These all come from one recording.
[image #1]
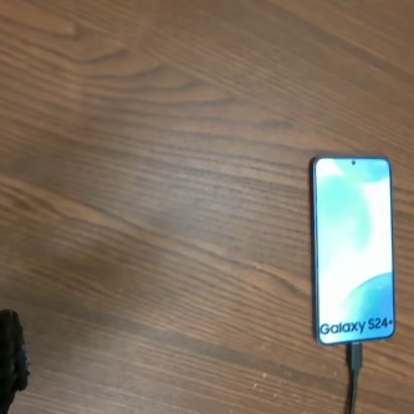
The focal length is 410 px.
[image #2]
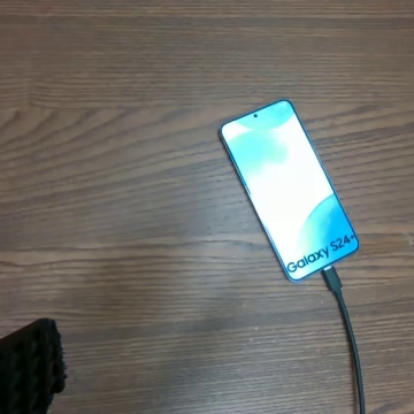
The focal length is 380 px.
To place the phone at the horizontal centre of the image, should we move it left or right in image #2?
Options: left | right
left
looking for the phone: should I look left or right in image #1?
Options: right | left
right
